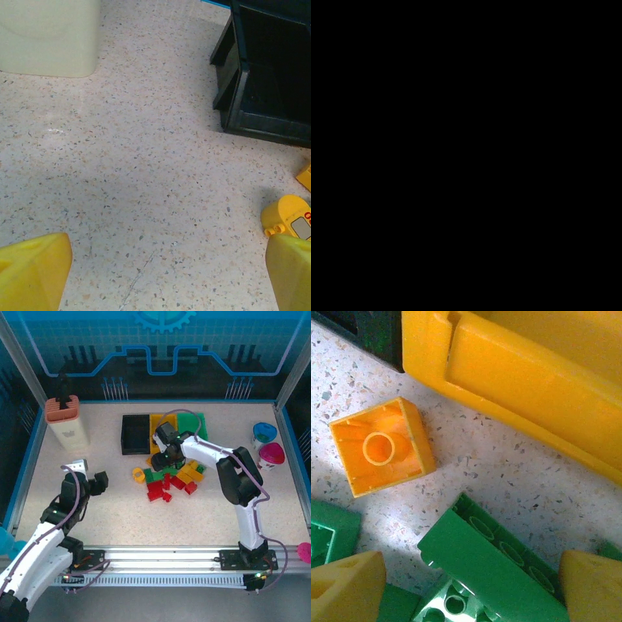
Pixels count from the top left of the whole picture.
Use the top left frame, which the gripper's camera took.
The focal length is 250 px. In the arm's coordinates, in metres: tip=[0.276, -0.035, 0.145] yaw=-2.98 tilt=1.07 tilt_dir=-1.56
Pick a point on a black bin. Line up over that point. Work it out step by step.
Black bin: at (281, 77)
Spot straight below the gripper: (125, 285)
Gap right in the picture ≈ 0.203 m
Gap up in the picture ≈ 0.282 m
Picture right, in the arm's axes = (cos(yaw), sin(yaw)) = (cos(-2.98), sin(-2.98)) = (-0.987, -0.161)
Picture up, in the arm's axes = (-sin(yaw), cos(yaw)) = (0.161, -0.987)
Move = gap right × picture right + gap up × picture up = 0.203 × (-0.987, -0.161) + 0.282 × (0.161, -0.987) = (-0.155, -0.311) m
New position = tip + move = (0.276, -0.035) + (-0.155, -0.311) = (0.121, -0.346) m
Distance to move = √((-0.155)² + (-0.311)²) = 0.347 m
Lined up before moving (within 0.02 m)? 0.347 ≥ 0.02, so no
